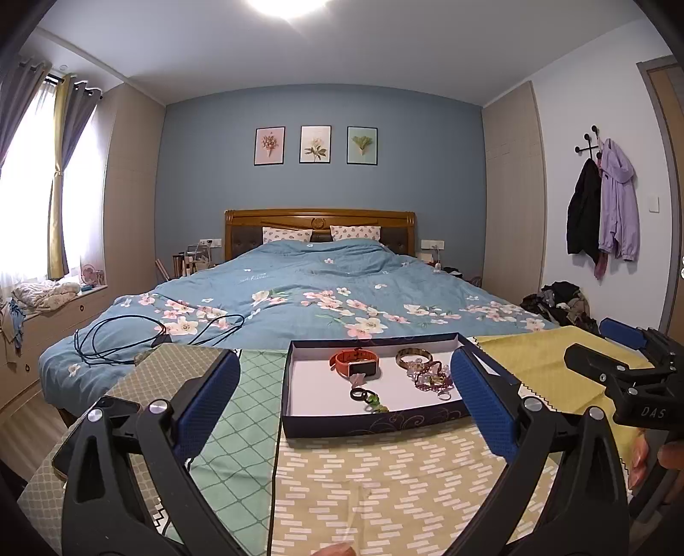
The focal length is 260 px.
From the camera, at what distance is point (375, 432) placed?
245 millimetres

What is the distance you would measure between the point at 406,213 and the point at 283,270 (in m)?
1.521

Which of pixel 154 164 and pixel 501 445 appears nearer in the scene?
pixel 501 445

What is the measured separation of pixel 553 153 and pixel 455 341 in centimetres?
207.9

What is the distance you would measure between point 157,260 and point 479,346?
304.6cm

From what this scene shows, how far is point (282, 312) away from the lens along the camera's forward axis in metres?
0.736

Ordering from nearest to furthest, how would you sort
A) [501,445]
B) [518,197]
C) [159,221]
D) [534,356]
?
[501,445] < [534,356] < [518,197] < [159,221]

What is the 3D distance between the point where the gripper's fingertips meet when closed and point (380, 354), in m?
0.314

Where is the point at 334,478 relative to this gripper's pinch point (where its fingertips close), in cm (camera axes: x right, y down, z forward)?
(-0.9, 14.6, 5.3)

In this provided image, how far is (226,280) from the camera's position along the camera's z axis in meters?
1.223

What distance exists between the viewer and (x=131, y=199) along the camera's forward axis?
6.113 ft

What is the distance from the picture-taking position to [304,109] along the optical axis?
7.315 ft

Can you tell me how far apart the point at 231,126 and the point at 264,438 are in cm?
282.3

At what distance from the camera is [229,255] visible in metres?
2.328

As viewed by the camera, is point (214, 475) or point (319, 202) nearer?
point (214, 475)

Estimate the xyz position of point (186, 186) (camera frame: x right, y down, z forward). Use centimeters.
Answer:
(-165.9, -93.2, 228.7)

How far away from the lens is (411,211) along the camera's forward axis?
248.0 centimetres

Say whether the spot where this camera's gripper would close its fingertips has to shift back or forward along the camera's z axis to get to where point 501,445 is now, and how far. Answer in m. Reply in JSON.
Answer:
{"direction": "back", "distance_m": 0.072}

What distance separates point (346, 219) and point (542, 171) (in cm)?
182.1

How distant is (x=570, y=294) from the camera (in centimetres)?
127.9

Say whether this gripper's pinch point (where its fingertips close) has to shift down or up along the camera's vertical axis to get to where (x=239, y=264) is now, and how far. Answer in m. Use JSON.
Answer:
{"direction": "up", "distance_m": 0.107}

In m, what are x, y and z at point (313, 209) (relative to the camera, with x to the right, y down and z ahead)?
(-0.289, -0.619, 2.398)

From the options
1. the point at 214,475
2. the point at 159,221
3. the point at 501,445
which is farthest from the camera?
the point at 159,221

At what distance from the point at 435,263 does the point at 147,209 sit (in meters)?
3.087

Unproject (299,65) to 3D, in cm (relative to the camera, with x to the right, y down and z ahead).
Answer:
(-41.0, -191.5, 180.6)

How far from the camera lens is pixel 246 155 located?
7.478 ft

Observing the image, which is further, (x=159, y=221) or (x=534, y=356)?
(x=159, y=221)
